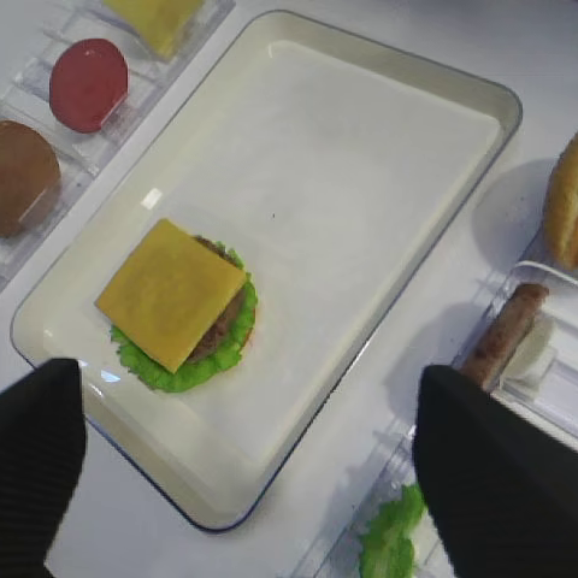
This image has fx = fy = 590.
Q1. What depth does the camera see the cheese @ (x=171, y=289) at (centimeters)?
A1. 41.3 cm

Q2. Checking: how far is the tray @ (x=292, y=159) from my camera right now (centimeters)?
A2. 48.6 cm

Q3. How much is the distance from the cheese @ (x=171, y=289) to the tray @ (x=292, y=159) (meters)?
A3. 0.156 m

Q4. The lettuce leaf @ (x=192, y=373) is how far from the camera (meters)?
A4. 0.406 m

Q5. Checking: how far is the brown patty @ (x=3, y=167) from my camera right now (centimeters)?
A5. 48.4 cm

